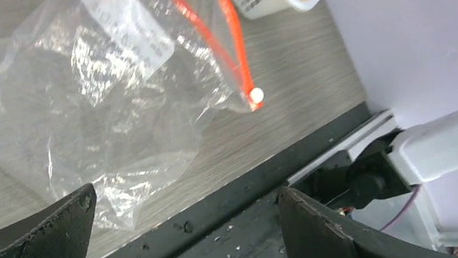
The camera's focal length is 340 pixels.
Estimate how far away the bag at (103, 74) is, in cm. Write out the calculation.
Real span: about 24.3 cm
Edges: (39, 7), (189, 164)
Apparent span = sqrt((189 - 39)^2 + (164 - 7)^2) = 217 px
Depth = focal length * real span / apparent span = 340 * 24.3 / 217 = 38.1 cm
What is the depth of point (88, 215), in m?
0.133
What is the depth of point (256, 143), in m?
0.496
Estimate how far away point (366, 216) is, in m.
0.600
